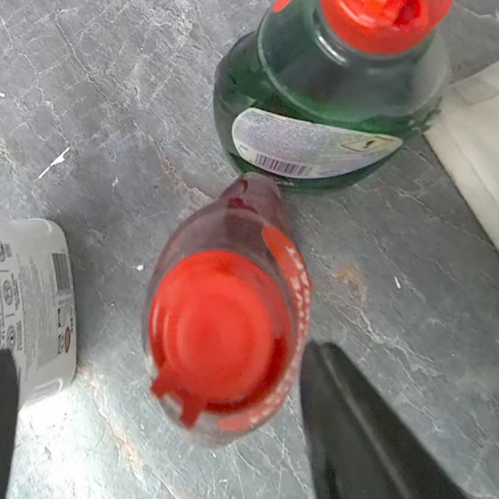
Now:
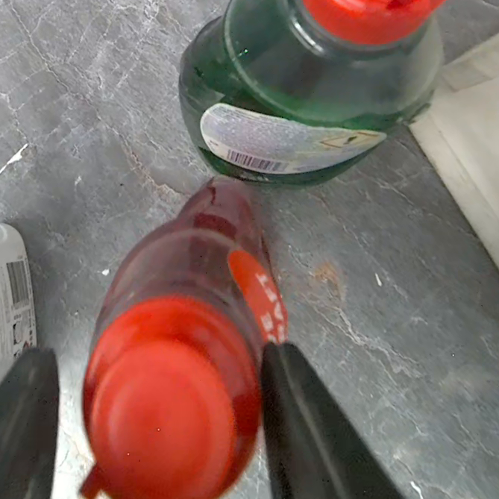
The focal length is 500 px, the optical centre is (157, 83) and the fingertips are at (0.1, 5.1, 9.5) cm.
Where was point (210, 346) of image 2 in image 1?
[254, 284]
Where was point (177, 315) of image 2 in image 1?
[224, 262]
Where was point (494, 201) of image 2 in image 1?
out of view
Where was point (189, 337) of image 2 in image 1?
[236, 274]
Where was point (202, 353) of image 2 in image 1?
[247, 286]
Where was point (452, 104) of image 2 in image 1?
[467, 118]
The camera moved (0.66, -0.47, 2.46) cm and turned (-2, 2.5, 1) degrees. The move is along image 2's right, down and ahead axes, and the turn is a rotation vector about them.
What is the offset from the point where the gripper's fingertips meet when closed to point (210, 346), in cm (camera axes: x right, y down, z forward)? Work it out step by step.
Same point in image 1: (254, 284)
Lens distortion: small
Corrected for the turn = (254, 284) rotated by (2, -2.5, -1) degrees = (234, 261)
Disparity in y = 261 - 346 = -85 px
Pixels from centre = 261 - 83 = 178 px
Depth = (focal length * move down - pixels from centre * move ahead) / disparity = (500 * (-0.47) - 178 * 2.46) / (-85) = (-235 - 437.88) / (-85) = -672.88 / (-85) = 7.9 cm
Right of the camera ~ 0.9 cm
Down from the camera ~ 3.9 cm
Offset = (right, down, depth) - fingertips = (0.9, 3.9, 7.9) - (0.1, 5.1, 9.5) = (0.8, -1.2, -1.6) cm
Would closing now pinch that exact spot? maybe
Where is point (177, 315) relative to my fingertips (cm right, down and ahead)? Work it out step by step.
Same point in image 1: (224, 262)
Lens distortion: small
Corrected for the turn = (224, 262) rotated by (2, -2.5, -1) degrees = (204, 241)
Disparity in y = 241 - 315 = -74 px
Pixels from centre = 241 - 83 = 158 px
Depth = (focal length * move down - pixels from centre * move ahead) / disparity = (500 * (-0.47) - 158 * 2.46) / (-74) = (-235 - 388.68) / (-74) = -623.68 / (-74) = 8.4 cm
Right of the camera ~ 0.3 cm
Down from the camera ~ 3.6 cm
Offset = (right, down, depth) - fingertips = (0.3, 3.6, 8.4) - (0.1, 5.1, 9.5) = (0.2, -1.5, -1.1) cm
Would closing now pinch that exact spot? maybe
